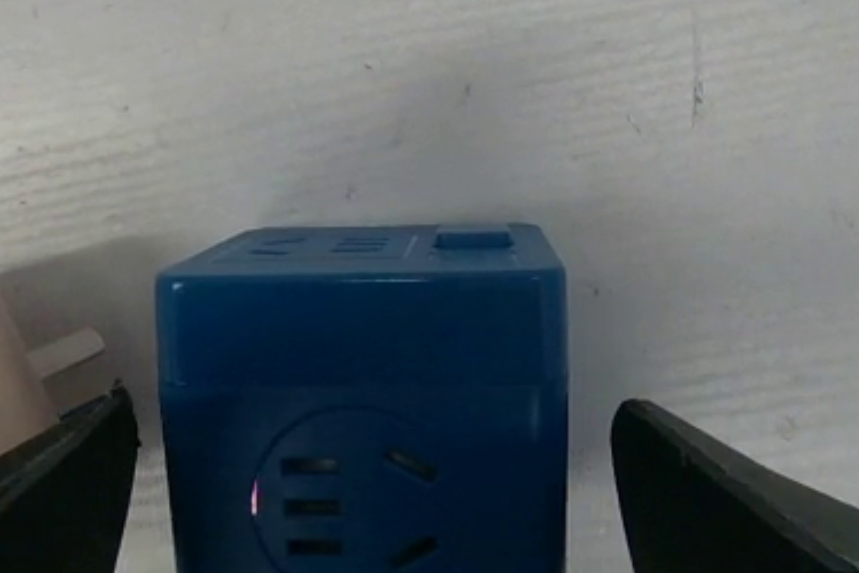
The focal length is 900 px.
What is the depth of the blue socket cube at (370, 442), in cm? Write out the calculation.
True size ≈ 5.7 cm
Endpoints: (166, 442), (566, 442)
Apparent size = 566 - 166 = 400 px
Distance = focal length × true size / apparent size = 900 × 5.7 / 400 = 12.8 cm
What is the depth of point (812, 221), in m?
0.171
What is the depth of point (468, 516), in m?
0.128
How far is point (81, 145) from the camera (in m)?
0.182
